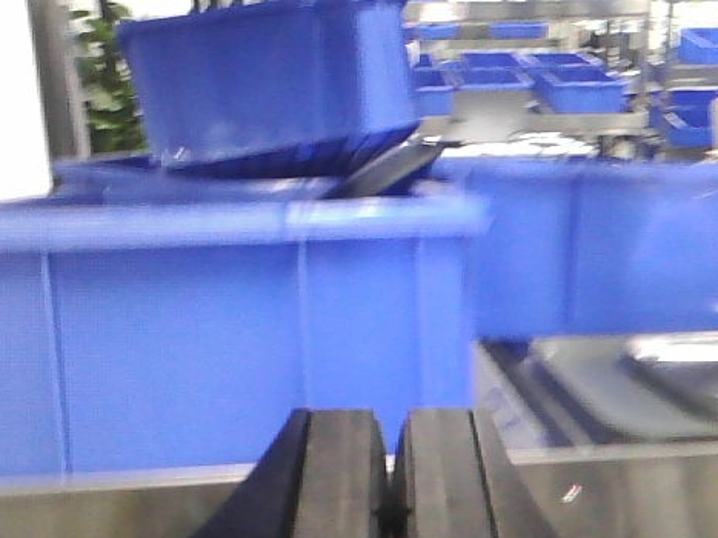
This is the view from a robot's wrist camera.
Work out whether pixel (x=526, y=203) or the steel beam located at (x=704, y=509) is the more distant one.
I'd go with pixel (x=526, y=203).
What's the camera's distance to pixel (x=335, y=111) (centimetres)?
That's 93.5 cm.
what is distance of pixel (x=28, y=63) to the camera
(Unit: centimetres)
110.4 cm.
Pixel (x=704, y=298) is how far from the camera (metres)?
Its depth is about 0.732 m.
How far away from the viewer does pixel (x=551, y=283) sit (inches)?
28.5 in from the camera.
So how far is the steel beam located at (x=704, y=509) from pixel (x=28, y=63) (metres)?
My estimate is 1.042 m.
